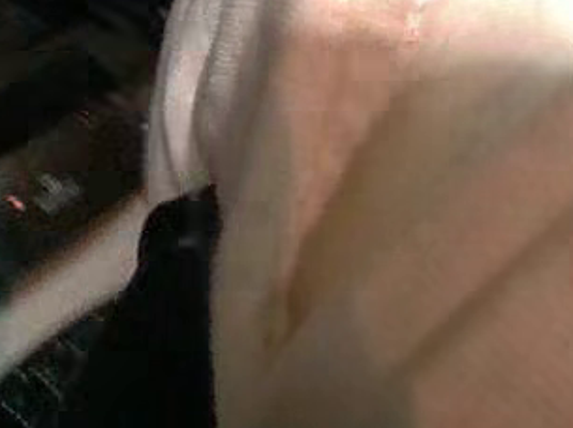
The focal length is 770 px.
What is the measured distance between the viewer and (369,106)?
0.07 metres

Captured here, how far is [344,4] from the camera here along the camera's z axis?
0.218 feet

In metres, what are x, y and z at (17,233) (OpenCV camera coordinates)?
(-0.160, 0.012, 0.441)

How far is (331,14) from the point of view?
6.6cm

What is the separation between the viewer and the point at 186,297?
0.218 feet

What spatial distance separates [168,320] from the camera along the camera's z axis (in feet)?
0.22

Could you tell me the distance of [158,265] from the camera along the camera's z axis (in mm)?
69

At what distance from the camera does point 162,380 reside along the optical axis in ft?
0.21

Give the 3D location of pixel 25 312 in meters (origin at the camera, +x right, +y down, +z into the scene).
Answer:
(-0.159, 0.061, 0.457)

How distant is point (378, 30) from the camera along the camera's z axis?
0.07 metres

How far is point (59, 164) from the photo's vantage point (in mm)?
443

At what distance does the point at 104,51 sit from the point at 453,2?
0.40m

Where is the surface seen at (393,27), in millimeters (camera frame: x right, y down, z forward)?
(9, -16, 66)

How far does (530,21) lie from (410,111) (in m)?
0.01
